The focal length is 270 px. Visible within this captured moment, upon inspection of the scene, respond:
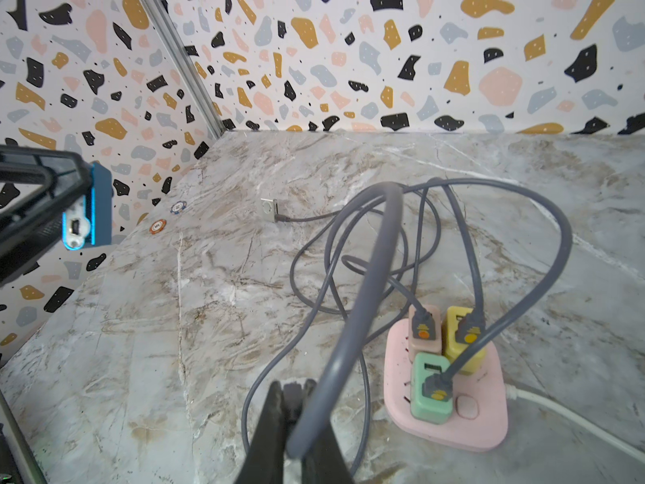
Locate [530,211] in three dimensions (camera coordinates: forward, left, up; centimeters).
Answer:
(38.5, -26.6, 3.7)

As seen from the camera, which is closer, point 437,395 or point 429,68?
point 437,395

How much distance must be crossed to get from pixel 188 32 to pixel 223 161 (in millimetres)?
296

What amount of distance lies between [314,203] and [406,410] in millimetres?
329

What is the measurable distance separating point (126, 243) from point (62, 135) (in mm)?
238

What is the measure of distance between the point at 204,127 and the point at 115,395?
67.8cm

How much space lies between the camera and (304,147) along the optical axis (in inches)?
24.22

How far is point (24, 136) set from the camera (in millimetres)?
454

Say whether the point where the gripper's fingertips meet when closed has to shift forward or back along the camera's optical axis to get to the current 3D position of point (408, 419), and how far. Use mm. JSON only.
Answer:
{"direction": "forward", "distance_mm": 153}

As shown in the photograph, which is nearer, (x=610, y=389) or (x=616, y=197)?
(x=610, y=389)

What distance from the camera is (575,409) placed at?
0.26 metres

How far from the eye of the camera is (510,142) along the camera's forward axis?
471 millimetres

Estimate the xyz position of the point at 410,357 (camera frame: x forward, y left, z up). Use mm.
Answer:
(258, -78, -98)

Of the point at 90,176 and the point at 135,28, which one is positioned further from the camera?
the point at 135,28

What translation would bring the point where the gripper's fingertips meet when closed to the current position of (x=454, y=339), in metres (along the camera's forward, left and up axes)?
(0.138, -0.115, -0.023)

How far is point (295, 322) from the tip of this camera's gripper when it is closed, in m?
0.27

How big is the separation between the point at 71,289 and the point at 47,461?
0.36m

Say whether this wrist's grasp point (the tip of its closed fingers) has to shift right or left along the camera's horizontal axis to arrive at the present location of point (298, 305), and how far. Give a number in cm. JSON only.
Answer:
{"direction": "left", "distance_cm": 2.5}

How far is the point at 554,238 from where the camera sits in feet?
1.17

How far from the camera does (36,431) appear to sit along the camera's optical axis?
0.34m

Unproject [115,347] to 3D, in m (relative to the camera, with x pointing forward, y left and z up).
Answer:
(0.398, 0.330, -0.157)

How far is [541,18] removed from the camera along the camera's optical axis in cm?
40.2

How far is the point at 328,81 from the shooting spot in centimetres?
58.2

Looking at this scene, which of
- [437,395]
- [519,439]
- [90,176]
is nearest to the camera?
[90,176]

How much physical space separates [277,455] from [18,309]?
745mm

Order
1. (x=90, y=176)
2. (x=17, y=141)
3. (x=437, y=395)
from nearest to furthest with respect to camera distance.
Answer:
(x=90, y=176) < (x=437, y=395) < (x=17, y=141)

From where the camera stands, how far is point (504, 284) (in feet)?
1.10
